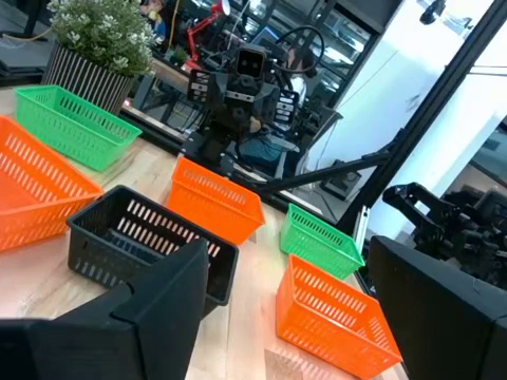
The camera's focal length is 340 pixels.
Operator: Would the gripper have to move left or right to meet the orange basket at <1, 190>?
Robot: left
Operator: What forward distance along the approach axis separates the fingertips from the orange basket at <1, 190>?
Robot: 23.5 centimeters
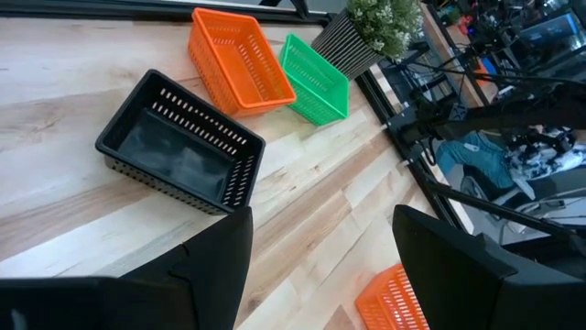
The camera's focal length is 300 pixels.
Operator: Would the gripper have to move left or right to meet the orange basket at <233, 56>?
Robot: left
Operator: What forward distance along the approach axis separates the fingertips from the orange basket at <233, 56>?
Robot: 42.4 centimeters
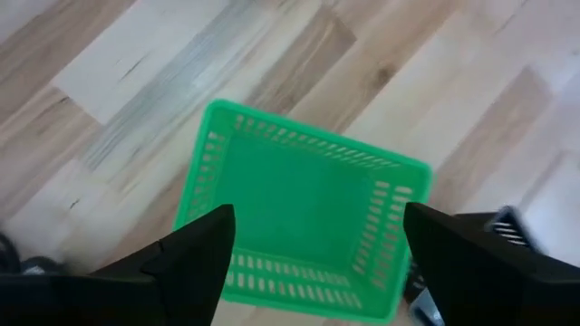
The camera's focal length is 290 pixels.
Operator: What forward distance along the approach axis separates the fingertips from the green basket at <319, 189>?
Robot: 12.4 centimeters
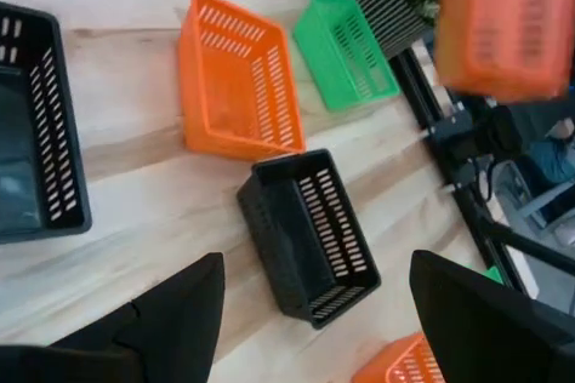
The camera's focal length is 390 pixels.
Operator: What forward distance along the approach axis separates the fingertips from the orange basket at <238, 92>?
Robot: 35.6 centimeters
